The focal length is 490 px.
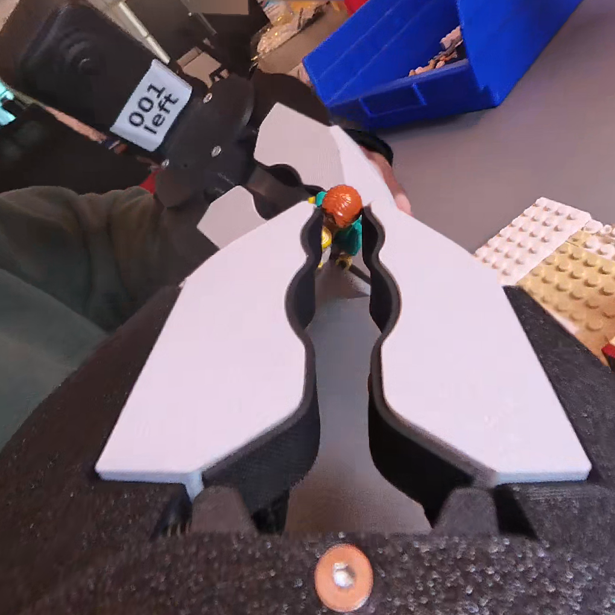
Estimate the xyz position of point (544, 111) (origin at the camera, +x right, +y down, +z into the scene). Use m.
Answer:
(0.177, -0.149, 0.328)

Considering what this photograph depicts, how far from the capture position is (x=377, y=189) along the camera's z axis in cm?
16.4

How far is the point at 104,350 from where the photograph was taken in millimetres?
86

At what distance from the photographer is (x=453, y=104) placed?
0.392 meters

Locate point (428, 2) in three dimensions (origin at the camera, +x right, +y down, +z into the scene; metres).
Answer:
(0.153, -0.386, 0.544)

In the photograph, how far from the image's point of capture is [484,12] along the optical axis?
332 mm

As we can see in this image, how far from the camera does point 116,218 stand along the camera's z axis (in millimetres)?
417

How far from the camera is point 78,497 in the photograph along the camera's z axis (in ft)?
0.220

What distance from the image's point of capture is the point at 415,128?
0.443m

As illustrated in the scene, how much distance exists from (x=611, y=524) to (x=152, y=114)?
239 mm

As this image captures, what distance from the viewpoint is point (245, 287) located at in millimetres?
97

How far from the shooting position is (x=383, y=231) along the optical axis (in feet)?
0.363

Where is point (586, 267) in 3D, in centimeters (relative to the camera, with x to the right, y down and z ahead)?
(11.8, -1.9, 19.5)
